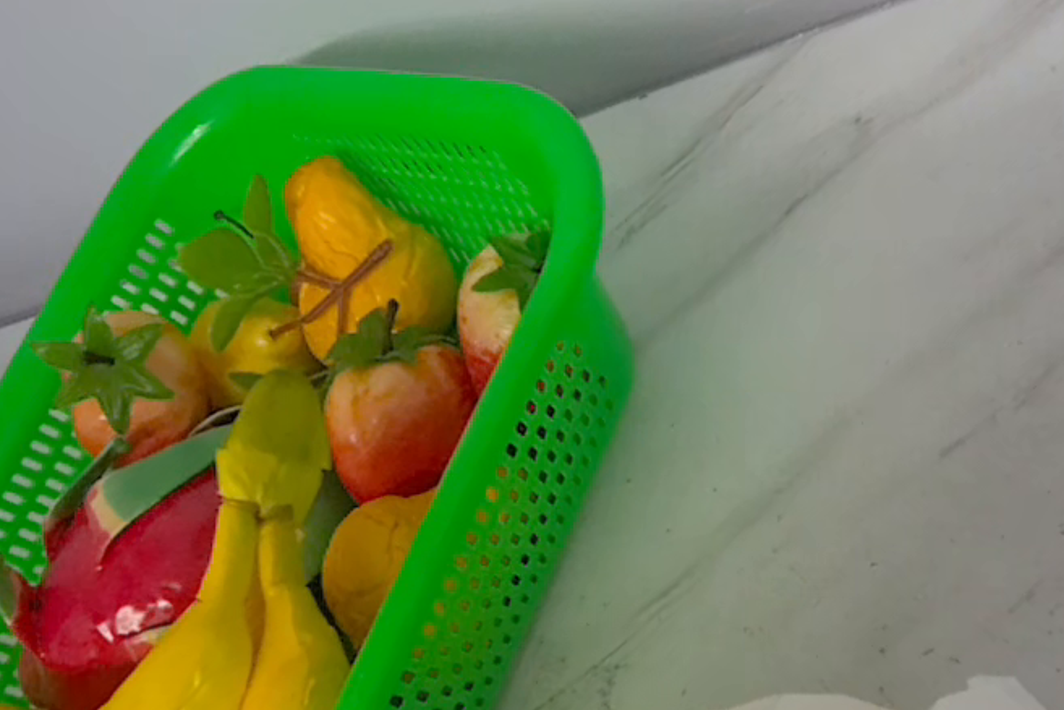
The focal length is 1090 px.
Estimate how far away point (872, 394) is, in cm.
37.3
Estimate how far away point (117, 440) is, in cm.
40.3
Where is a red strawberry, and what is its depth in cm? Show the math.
Pixel: (395, 397)
Opposite edges: (346, 491), (429, 332)
Size in the image = sqrt((429 - 346)^2 + (491 - 332)^2) = 179 px
Actual size: about 6.2 cm
Depth = focal length * actual size / size in the image = 1090 * 6.2 / 179 = 37.8 cm
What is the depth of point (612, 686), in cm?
37.7
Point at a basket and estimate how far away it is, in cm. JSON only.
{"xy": [472, 154], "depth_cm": 39.3}
